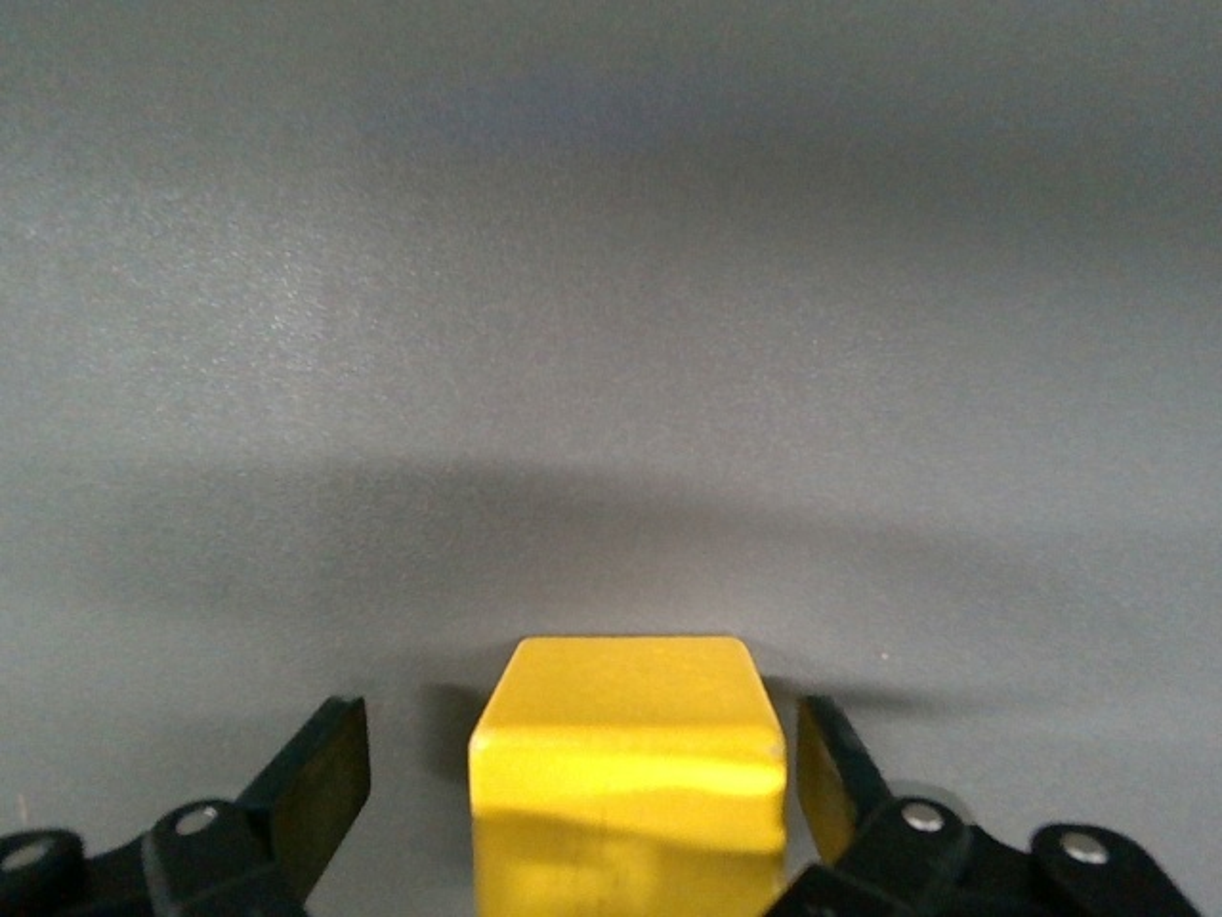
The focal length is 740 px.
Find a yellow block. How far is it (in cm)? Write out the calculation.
Location: (631, 753)
Edge pixels: (470, 776), (785, 776)
Size in pixels = 785 - 470 = 315 px
Actual size ≈ 4.7 cm
Distance from the camera = focal length * actual size / size in pixels = 740 * 4.7 / 315 = 11.0 cm
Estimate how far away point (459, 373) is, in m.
0.156
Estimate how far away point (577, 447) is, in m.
0.156
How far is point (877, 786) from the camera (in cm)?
11.5
